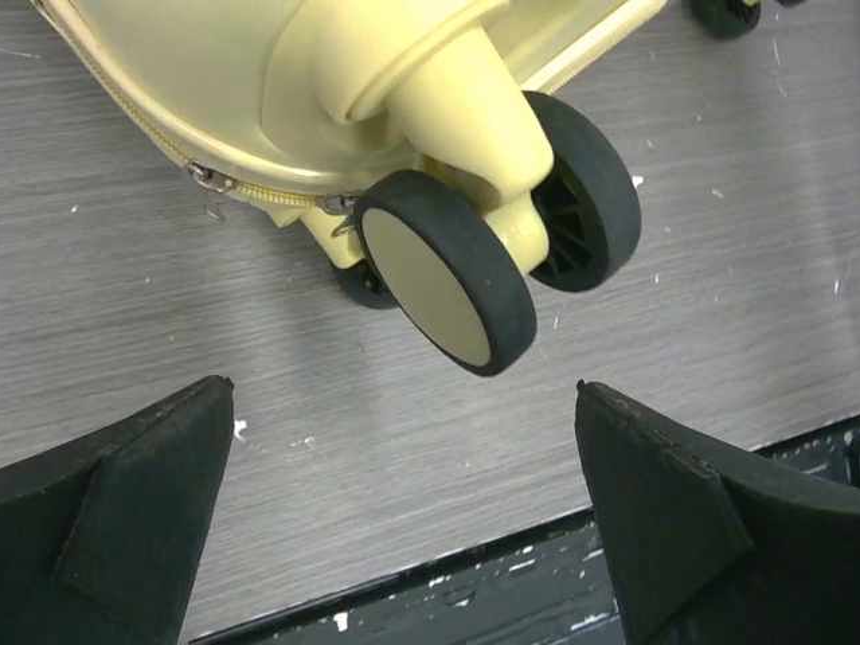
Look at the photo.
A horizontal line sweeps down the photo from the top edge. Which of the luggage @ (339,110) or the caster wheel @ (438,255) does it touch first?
The luggage

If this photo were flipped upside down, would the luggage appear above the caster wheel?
No

